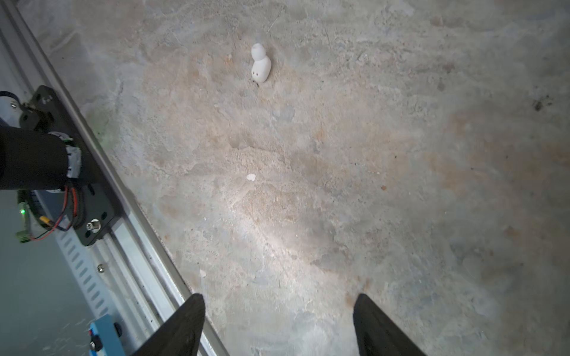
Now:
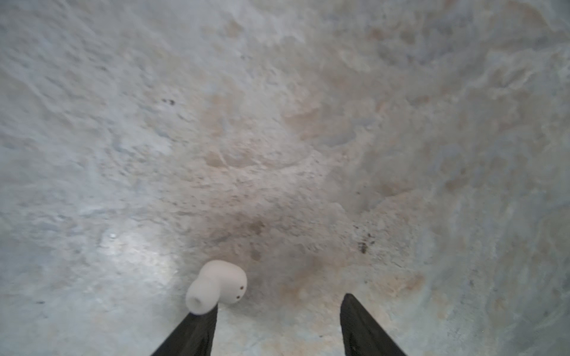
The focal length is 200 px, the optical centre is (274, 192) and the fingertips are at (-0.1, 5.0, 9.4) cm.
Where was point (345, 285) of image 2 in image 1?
[509, 133]
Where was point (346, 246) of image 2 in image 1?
[520, 100]
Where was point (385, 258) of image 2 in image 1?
[560, 121]
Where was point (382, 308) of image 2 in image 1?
[544, 170]
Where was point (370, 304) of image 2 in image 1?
[531, 161]
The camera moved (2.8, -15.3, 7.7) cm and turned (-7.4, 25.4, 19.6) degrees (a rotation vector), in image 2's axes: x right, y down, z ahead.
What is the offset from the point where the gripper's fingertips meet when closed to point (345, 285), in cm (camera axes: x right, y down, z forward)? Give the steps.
In image 1: (509, 133)
Lens distortion: small
Without the rotation = (509, 133) rotated by (7.4, -25.4, -19.6) degrees = (346, 79)
Shift in y = 79 − 285 = -206 px
Pixels from centre = 79 − 192 = -113 px
Depth = (focal length × move down − pixels from centre × move ahead) / shift = (200 × (-15.3) − (-113) × 7.7) / (-206) = (-3060 − (-870.1)) / (-206) = -2189.9 / (-206) = 10.6 cm
Right of the camera ≈ 3.8 cm
Down from the camera ≈ 4.6 cm
Offset = (right, down, depth) − fingertips = (3.8, 4.6, 10.6) − (-0.1, 5.0, 9.4) = (3.9, -0.4, 1.2) cm
Is that point where the fingertips would close? maybe
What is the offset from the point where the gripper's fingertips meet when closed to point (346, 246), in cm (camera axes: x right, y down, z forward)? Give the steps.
In image 1: (520, 100)
Lens distortion: small
Without the rotation = (520, 100) rotated by (7.4, -25.4, -19.6) degrees = (346, 51)
Shift in y = 51 − 246 = -195 px
Pixels from centre = 51 − 192 = -141 px
Depth = (focal length × move down − pixels from centre × move ahead) / shift = (200 × (-15.3) − (-141) × 7.7) / (-195) = (-3060 − (-1085.7)) / (-195) = -1974.3 / (-195) = 10.1 cm
Right of the camera = (x − centre x) × depth / focal length = (346 − 274) × 10.1 / 200 = 3.6 cm
Down from the camera = (y − centre y) × depth / focal length = (246 − 192) × 10.1 / 200 = 2.7 cm
Offset = (right, down, depth) − fingertips = (3.6, 2.7, 10.1) − (-0.1, 5.0, 9.4) = (3.7, -2.3, 0.7) cm
Is that point where the fingertips would close? no
